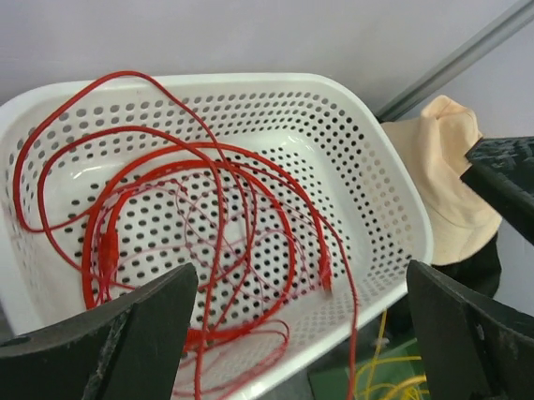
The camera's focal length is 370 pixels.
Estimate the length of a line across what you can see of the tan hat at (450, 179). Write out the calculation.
Real size ≈ 21.6 cm
Edge pixels: (424, 108), (476, 251)
Apparent size = √((476 - 424)² + (251 - 108)²) = 152 px
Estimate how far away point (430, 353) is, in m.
0.122
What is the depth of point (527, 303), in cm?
63.1
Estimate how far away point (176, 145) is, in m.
0.350
